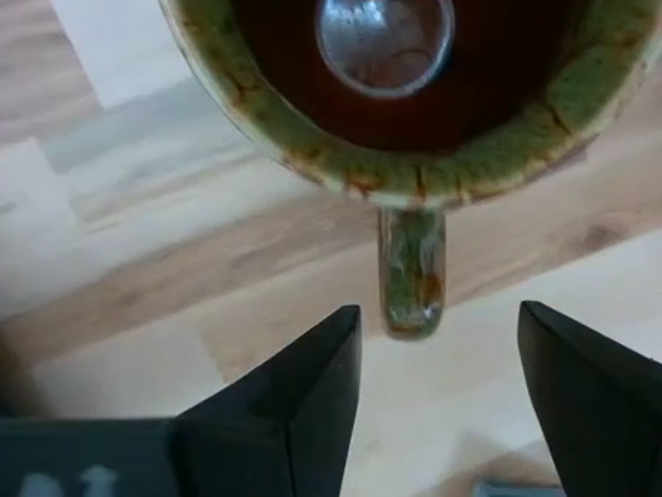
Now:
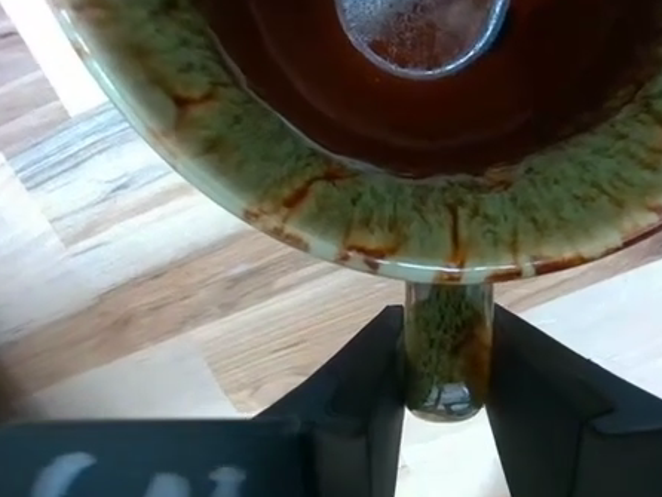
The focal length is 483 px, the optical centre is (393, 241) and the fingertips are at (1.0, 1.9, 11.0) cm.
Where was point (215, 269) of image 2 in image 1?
[222, 249]
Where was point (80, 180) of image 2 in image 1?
[103, 166]
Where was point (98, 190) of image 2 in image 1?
[119, 175]
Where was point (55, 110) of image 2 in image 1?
[89, 103]
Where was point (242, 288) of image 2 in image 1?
[245, 268]
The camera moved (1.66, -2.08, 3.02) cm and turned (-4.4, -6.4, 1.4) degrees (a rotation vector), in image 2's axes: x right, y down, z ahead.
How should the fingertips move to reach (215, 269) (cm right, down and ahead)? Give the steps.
In image 1: (222, 249)
Lens distortion: small
Corrected for the turn = (222, 249) rotated by (4.4, 6.4, -1.4) degrees = (280, 216)
Disparity in x = 280 - 215 = 65 px
Pixels from centre = 280 - 393 = -113 px
Depth = (focal length * move right - pixels from centre * move ahead) / disparity = (483 * 1.66 - (-113) * 3.02) / 65 = (801.78 - (-341.26)) / 65 = 1143.04 / 65 = 17.6 cm
Right of the camera = (x - centre x) * depth / focal length = (215 - 393) * 17.6 / 483 = -6.5 cm
Down from the camera = (y - centre y) * depth / focal length = (269 - 241) * 17.6 / 483 = 1.0 cm
From the fingertips = (right, down, depth) - fingertips = (-6.5, 1.0, 17.6) - (1.0, 1.9, 11.0) = (-7.5, -0.9, 6.6) cm
Between the fingers? no
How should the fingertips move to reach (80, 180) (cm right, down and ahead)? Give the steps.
In image 1: (103, 166)
Lens distortion: small
Corrected for the turn = (103, 166) rotated by (4.4, 6.4, -1.4) degrees = (167, 139)
Disparity in x = 167 - 80 = 87 px
Pixels from centre = 167 - 393 = -226 px
Depth = (focal length * move right - pixels from centre * move ahead) / disparity = (483 * 1.66 - (-226) * 3.02) / 87 = (801.78 - (-682.52)) / 87 = 1484.3 / 87 = 17.1 cm
Right of the camera: about -11.3 cm
Down from the camera: about -2.2 cm
From the fingertips = (right, down, depth) - fingertips = (-11.3, -2.2, 17.1) - (1.0, 1.9, 11.0) = (-12.3, -4.1, 6.1) cm
Between the fingers? no
